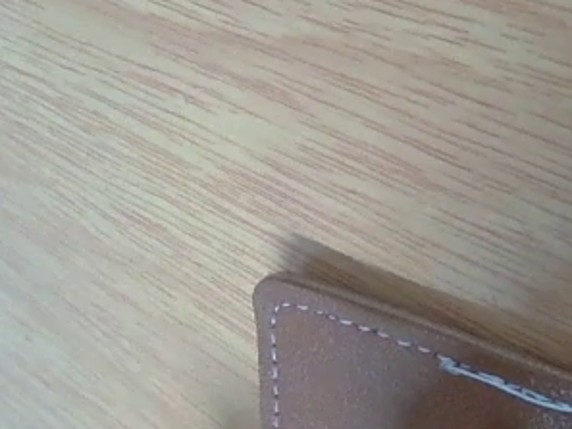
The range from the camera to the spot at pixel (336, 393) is 10.4 cm.
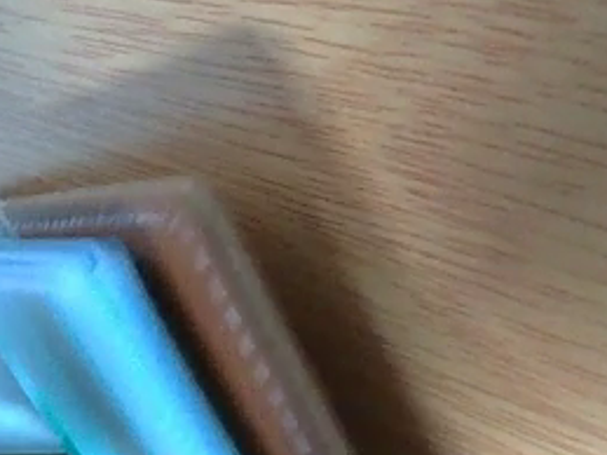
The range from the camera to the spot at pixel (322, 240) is 9.4 cm.
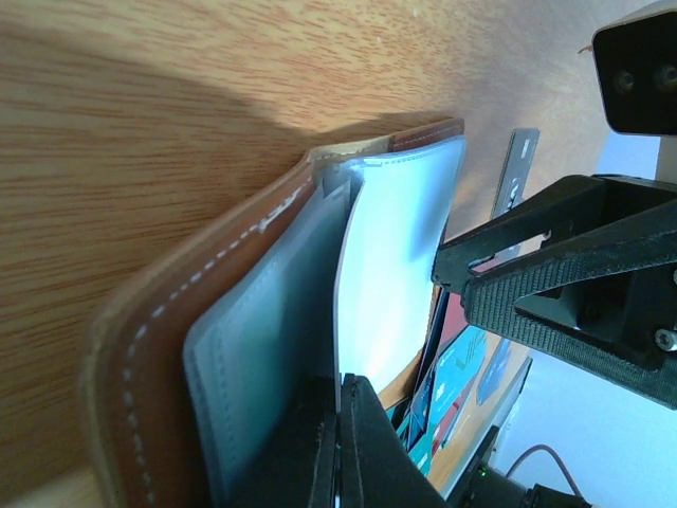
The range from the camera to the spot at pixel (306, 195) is 9.1 cm.
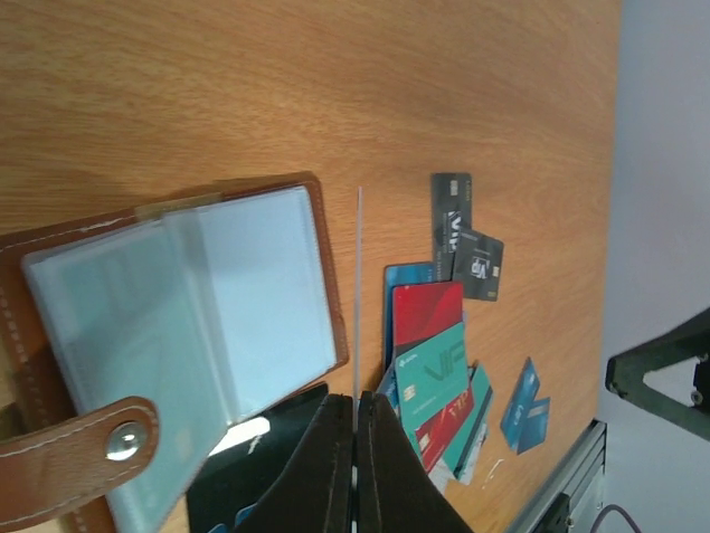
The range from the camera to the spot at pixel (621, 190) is 66.4 cm.
